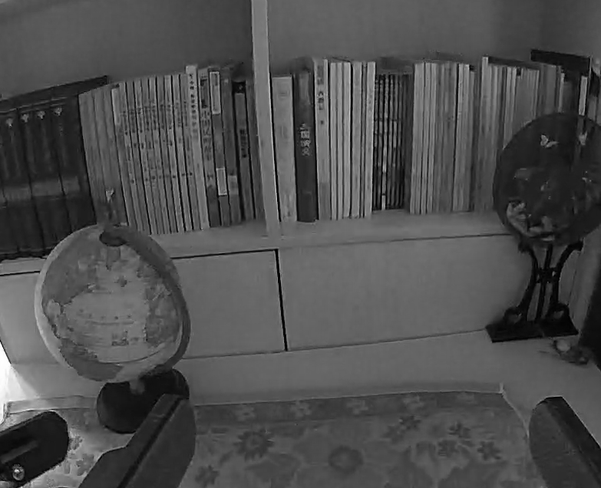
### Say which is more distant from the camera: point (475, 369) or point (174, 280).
point (475, 369)

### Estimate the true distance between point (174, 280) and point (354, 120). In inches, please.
roughly 12.5 inches

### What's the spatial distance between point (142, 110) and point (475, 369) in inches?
roughly 23.3 inches

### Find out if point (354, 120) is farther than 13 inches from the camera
yes

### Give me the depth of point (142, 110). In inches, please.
roughly 23.8 inches

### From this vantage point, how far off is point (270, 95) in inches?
roughly 22.1 inches

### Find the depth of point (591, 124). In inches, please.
roughly 21.2 inches

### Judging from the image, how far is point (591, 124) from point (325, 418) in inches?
roughly 21.0 inches

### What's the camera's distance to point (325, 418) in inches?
roughly 22.6 inches

